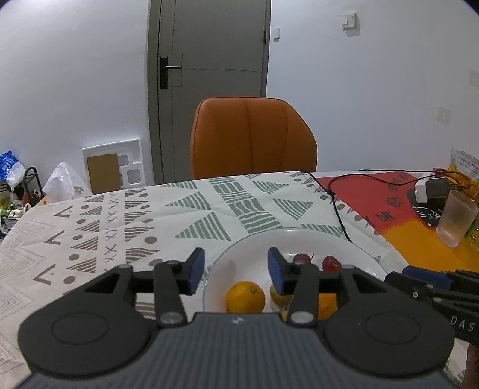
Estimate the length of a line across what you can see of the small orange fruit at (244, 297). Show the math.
Physical span ≈ 3.8 cm
Endpoints: (225, 297), (265, 297)
Apparent span = 265 − 225 = 40 px
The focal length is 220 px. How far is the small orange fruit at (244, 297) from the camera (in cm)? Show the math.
Depth = focal length × physical span ÷ apparent span = 220 × 3.8 ÷ 40 = 20.9 cm
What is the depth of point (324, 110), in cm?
111.0
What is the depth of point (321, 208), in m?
0.406
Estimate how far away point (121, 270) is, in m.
0.087
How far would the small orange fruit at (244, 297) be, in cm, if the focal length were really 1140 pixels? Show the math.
Depth = focal length × physical span ÷ apparent span = 1140 × 3.8 ÷ 40 = 108.3 cm
